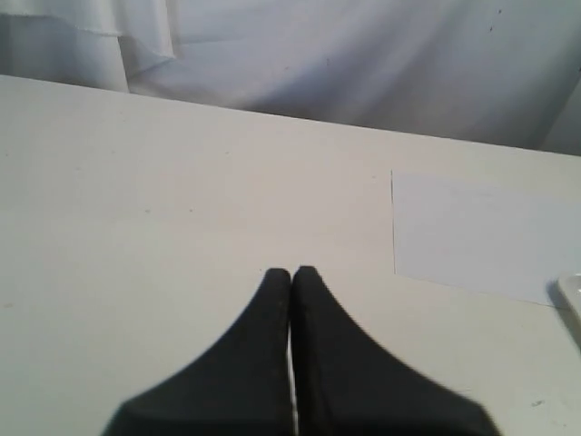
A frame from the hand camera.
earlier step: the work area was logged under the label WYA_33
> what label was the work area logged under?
WYA_33
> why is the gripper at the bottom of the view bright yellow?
it isn't yellow, the gripper is black.
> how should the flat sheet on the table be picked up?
gently, by lifting an edge
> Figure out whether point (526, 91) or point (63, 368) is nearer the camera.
point (63, 368)
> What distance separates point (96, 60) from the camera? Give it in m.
0.760 m
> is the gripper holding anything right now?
no, nothing visible
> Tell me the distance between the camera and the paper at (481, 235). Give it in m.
0.467 m
